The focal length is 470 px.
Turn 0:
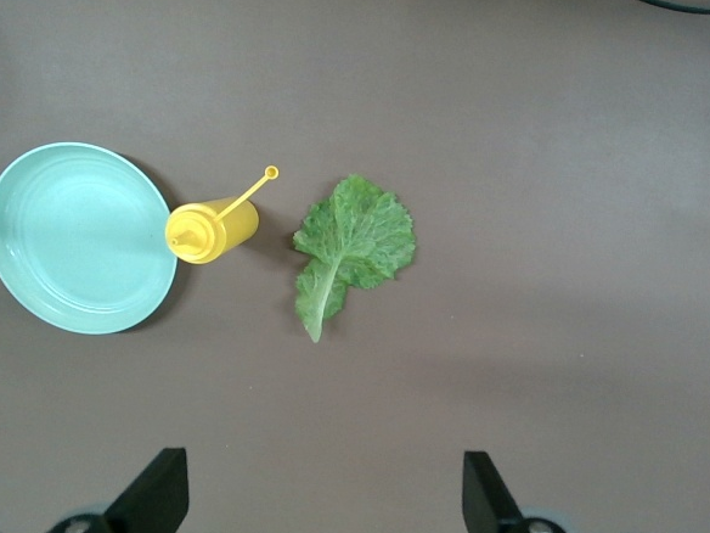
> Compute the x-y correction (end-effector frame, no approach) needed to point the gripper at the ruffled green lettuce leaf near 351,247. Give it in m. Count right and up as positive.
[0.005, 0.066]
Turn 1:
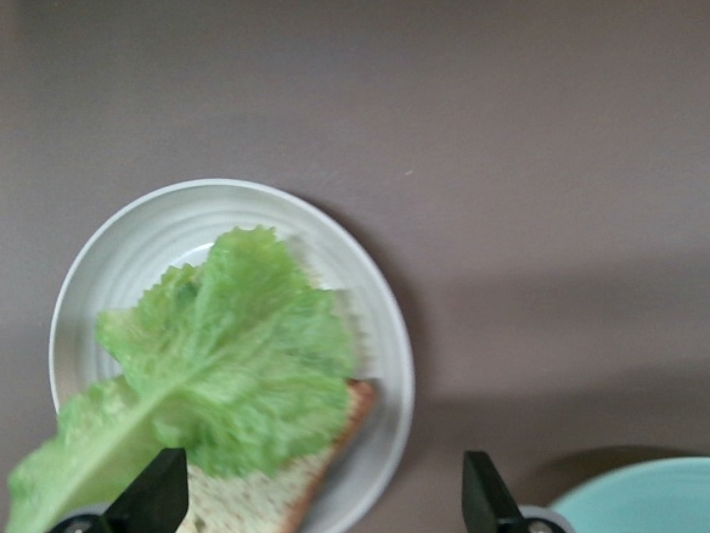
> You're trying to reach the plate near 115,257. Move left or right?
left
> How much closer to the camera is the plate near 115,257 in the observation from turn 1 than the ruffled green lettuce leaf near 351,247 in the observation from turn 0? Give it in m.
0.223
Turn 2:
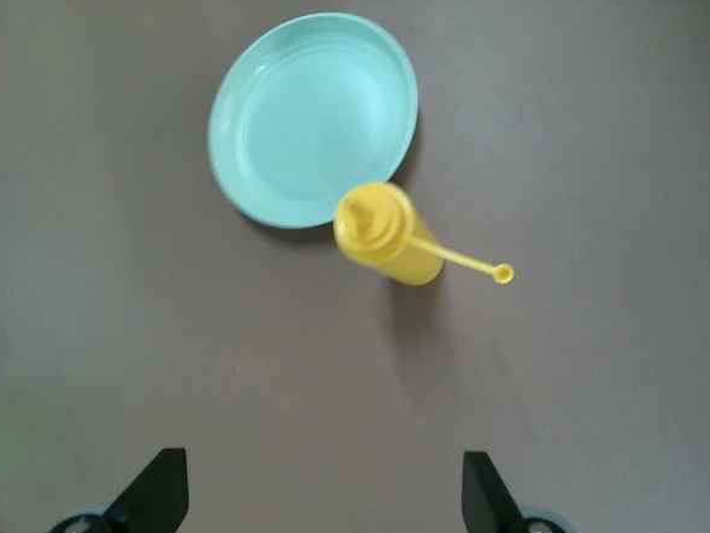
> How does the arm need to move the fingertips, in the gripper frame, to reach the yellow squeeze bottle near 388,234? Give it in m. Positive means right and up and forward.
[0.027, 0.079, 0.098]
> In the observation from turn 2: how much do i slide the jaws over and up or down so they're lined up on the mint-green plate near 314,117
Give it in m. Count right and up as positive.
[-0.029, 0.188]
